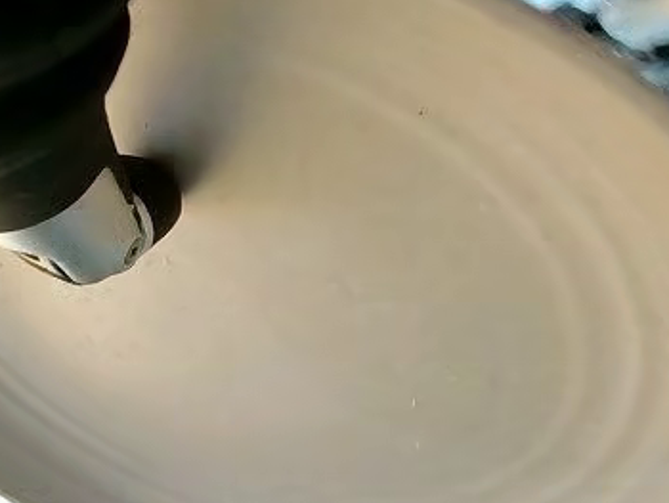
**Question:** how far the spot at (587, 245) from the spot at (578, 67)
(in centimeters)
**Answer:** 3.2

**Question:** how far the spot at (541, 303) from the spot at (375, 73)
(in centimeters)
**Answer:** 5.1

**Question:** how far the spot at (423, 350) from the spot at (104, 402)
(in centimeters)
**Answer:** 10.2

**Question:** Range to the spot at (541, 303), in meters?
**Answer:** 0.109

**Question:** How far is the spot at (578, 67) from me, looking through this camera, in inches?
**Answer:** 2.8

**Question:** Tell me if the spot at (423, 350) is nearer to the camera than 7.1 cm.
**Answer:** No.

